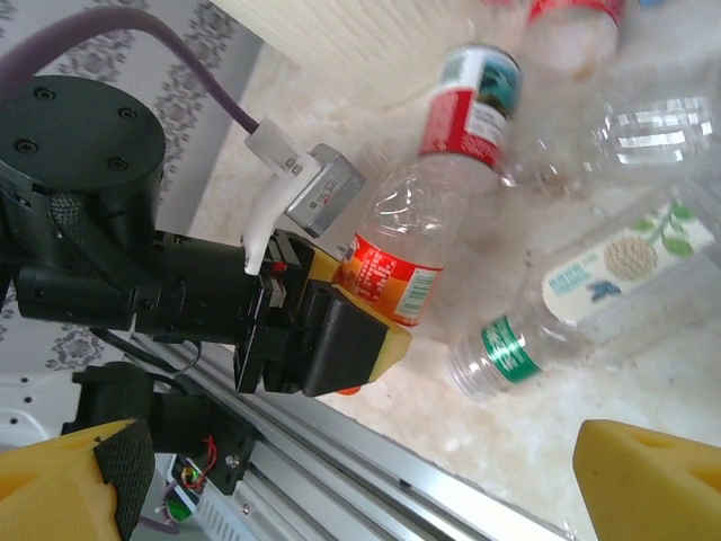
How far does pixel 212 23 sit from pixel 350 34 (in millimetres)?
516

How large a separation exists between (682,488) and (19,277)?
0.241 meters

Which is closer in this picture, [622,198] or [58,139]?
[58,139]

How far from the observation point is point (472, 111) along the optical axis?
0.313 meters

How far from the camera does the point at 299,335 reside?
234 mm

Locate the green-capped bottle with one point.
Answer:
[585, 299]

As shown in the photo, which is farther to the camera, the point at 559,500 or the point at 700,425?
the point at 559,500

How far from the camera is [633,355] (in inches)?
9.85

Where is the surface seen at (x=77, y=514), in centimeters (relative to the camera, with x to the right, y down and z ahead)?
(-4.6, 3.9, 7.1)

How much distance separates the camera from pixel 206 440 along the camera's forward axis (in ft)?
1.576

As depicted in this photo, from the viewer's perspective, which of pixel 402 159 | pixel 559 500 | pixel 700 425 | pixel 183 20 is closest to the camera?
pixel 700 425

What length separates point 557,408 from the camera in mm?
268

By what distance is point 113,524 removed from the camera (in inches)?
3.18

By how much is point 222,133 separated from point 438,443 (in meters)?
0.691

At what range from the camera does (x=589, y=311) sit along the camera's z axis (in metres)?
0.218

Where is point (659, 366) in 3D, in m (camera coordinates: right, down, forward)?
(0.163, 0.050, 0.240)

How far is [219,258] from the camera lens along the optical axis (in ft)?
0.774

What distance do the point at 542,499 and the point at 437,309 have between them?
0.147 meters
